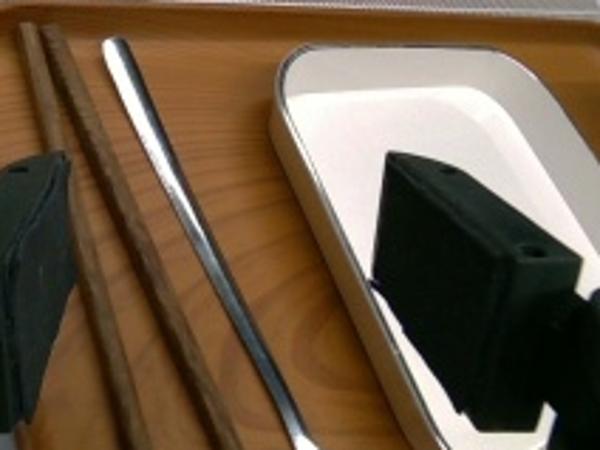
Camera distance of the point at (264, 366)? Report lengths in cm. 16.6 centimeters
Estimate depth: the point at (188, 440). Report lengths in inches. 5.8 inches
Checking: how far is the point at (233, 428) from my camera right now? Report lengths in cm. 15.3 centimeters
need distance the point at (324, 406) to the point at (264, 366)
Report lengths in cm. 2.0 centimeters
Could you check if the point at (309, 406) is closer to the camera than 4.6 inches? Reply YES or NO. NO
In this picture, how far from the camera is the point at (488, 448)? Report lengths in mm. 198 millimeters
